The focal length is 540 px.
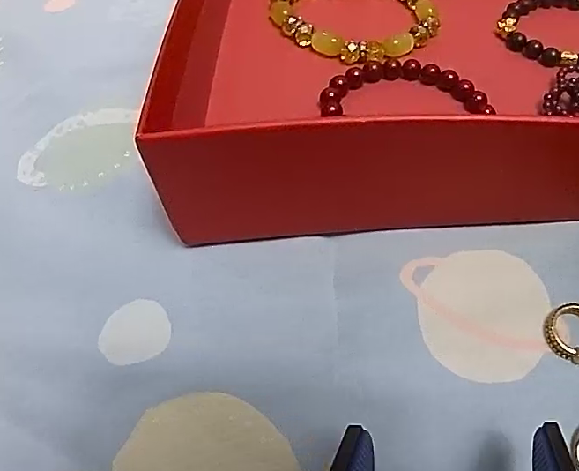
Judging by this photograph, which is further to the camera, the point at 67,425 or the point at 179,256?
the point at 179,256

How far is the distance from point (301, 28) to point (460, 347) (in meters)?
0.145

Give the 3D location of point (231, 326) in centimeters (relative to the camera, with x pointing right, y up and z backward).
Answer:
(-1.7, -2.6, -15.7)

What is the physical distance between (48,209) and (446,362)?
0.151 metres

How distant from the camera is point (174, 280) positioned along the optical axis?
0.550ft

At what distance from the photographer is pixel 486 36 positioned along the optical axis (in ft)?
0.715

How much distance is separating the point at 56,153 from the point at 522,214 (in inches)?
6.95

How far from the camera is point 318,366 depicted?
14.7 centimetres

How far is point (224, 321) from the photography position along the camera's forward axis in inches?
6.22

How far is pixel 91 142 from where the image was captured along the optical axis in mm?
205

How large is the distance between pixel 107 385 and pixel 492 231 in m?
0.128

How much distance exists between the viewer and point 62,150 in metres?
0.205

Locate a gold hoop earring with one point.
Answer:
[569, 332]

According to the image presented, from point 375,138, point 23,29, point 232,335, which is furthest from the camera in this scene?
point 23,29

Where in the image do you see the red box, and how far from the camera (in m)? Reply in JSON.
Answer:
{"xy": [486, 183], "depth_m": 0.145}

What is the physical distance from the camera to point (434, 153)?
0.135 meters

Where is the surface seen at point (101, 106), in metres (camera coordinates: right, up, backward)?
(-0.081, 0.054, -0.216)

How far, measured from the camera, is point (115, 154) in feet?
0.655

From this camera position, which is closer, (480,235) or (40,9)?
(480,235)
